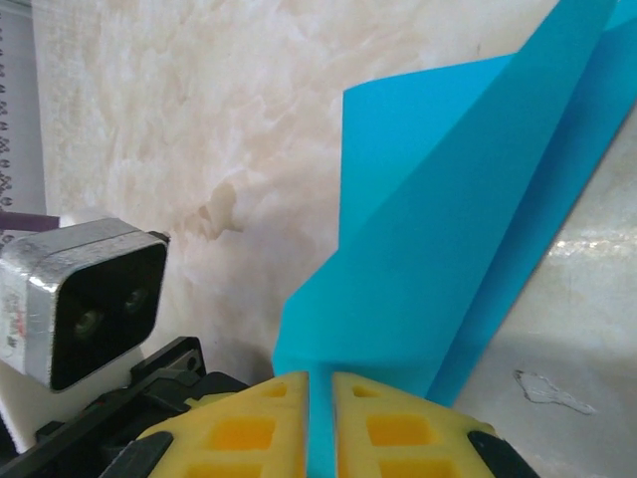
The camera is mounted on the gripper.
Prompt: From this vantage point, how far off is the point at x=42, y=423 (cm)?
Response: 12.9

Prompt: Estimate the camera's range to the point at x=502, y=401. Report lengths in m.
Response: 0.101

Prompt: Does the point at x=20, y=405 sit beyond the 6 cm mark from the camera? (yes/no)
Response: Yes

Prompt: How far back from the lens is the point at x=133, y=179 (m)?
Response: 0.296

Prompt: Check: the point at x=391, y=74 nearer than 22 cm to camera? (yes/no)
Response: Yes

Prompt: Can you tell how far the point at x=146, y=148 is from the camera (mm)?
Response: 274

